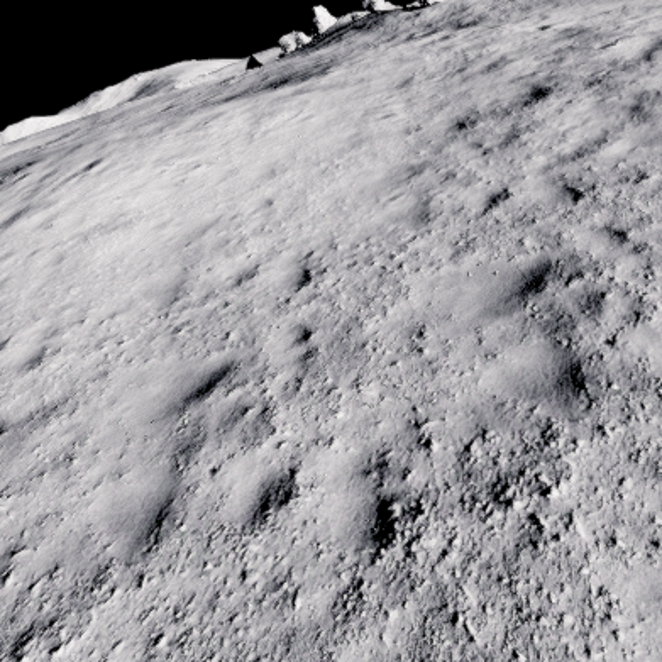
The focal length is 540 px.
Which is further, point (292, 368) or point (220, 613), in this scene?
point (292, 368)

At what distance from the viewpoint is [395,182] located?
32.2 ft

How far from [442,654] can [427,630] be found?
0.17m

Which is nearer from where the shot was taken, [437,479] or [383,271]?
[437,479]

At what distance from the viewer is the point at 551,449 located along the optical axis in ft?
15.6

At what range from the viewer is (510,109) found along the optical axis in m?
11.6

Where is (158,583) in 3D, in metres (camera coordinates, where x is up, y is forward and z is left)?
(-2.13, 4.63, 1.48)

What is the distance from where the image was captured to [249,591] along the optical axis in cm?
440

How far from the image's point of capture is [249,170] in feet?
38.3

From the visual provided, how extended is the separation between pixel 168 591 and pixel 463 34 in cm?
2537

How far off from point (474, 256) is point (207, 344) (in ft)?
12.4

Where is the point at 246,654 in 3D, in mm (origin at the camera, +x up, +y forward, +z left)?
(-2340, 4031, 630)

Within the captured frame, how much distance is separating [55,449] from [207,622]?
3.13 meters

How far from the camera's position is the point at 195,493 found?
17.3 ft

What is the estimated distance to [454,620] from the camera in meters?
3.88

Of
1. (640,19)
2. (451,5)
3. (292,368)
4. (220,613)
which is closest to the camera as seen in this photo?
(220,613)

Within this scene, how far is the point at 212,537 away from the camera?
191 inches

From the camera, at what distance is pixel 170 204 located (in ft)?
36.1

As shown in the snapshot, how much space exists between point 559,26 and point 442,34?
297 inches

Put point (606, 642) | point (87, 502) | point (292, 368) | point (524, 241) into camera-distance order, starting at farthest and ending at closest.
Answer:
point (524, 241)
point (292, 368)
point (87, 502)
point (606, 642)

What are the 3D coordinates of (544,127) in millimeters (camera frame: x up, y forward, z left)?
(3866, 10336, -4001)

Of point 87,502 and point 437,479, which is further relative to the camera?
point 87,502

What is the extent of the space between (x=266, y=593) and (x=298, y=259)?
16.9 ft
